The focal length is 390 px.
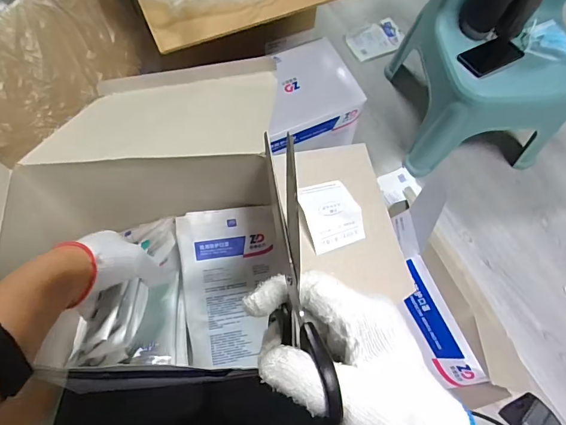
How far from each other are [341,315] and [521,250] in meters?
1.076

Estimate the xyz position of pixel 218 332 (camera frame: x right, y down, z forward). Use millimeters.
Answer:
(-76, 140, 455)

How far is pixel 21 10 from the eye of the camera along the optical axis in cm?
62.4

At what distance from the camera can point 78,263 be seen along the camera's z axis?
1.066 feet

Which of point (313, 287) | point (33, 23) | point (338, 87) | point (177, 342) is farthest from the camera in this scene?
point (338, 87)

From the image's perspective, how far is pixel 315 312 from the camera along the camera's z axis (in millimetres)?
249

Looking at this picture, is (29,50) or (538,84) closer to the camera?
(29,50)

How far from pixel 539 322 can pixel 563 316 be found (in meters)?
0.079

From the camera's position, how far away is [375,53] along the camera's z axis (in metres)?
1.316

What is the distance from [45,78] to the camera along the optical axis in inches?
25.89

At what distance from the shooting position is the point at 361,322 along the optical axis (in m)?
0.240

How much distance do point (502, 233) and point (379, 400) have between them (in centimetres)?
104.6

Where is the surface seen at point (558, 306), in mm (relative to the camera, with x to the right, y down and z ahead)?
(758, 259, 1075)

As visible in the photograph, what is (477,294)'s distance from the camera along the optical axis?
1.021 metres

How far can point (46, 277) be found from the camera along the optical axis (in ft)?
0.979

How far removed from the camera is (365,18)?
135.2 cm

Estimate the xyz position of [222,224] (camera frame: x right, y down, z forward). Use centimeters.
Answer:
(-7.4, 1.5, 48.3)

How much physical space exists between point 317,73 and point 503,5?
0.440 meters

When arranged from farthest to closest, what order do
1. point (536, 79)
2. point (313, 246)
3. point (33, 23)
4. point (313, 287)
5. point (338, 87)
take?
point (536, 79), point (338, 87), point (33, 23), point (313, 246), point (313, 287)

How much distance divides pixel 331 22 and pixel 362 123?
0.387 m

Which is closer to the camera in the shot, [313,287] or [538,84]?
[313,287]

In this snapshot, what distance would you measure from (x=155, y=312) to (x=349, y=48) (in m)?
1.165

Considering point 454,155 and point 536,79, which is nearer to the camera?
point 536,79
